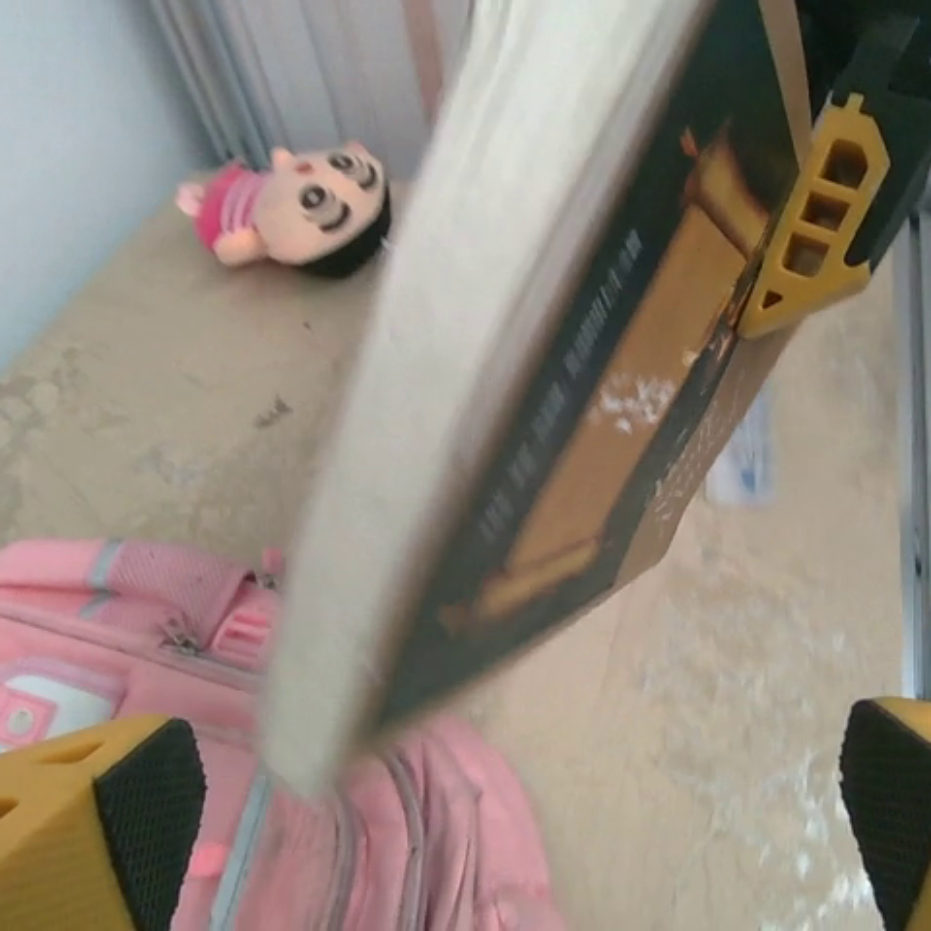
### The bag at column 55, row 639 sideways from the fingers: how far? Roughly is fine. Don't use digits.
Ten inches left.

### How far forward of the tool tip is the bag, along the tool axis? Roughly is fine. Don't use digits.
Ten inches.

